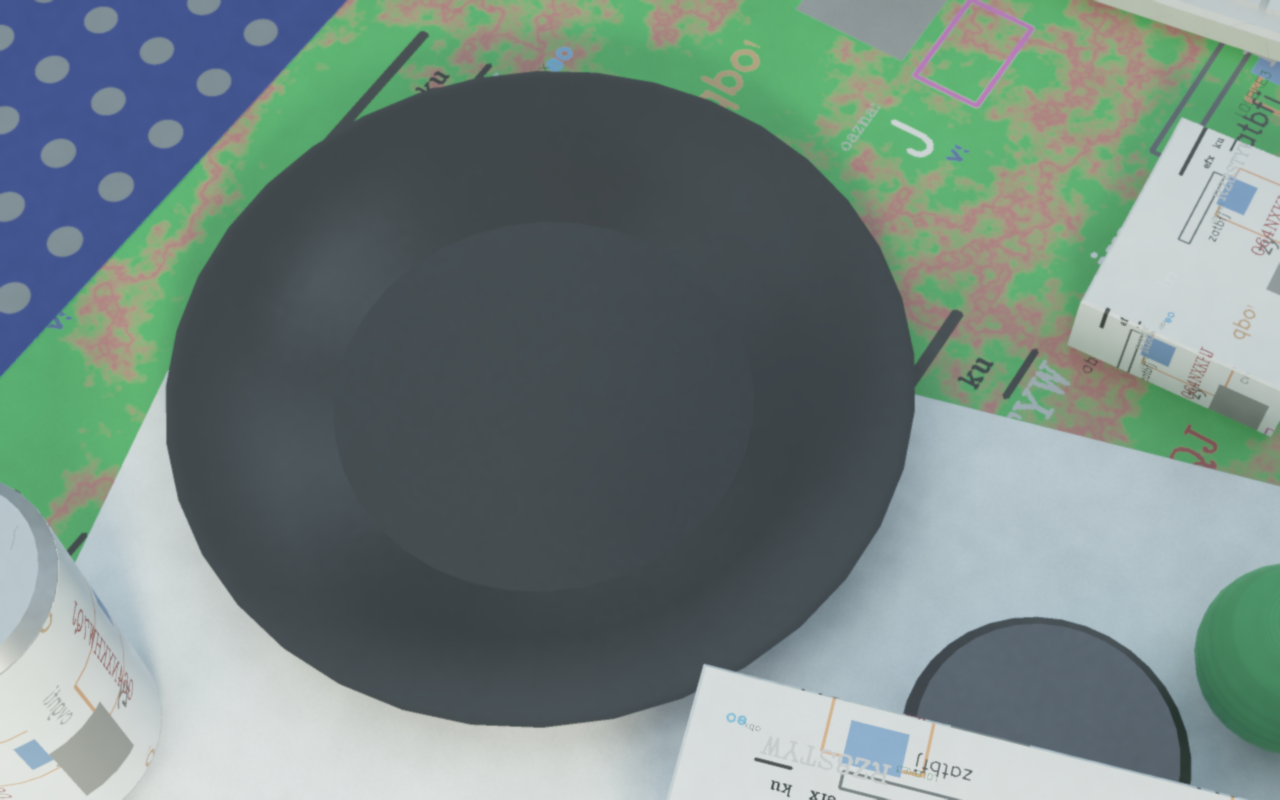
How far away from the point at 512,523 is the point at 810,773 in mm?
214

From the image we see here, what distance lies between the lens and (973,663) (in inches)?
23.32

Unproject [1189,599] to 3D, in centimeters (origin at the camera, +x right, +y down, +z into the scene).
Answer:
(17.6, 6.4, 63.8)

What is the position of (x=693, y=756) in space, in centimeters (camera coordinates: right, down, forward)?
(1.3, 8.3, 46.4)

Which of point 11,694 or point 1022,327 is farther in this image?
point 1022,327

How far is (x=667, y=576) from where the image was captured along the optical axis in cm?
64.0

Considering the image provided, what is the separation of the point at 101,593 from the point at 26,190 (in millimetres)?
913

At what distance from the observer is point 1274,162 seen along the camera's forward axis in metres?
0.682

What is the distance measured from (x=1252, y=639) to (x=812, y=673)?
135 millimetres

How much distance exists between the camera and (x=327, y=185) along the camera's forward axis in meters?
0.703

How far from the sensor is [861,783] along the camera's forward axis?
46.0 cm

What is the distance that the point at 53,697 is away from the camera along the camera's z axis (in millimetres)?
540

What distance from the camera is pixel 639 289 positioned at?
0.695m

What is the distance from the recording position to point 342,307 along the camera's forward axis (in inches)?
27.26

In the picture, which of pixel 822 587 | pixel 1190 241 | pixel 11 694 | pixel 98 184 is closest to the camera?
pixel 11 694

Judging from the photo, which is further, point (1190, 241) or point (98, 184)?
point (98, 184)

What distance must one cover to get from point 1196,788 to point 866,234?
0.272 meters
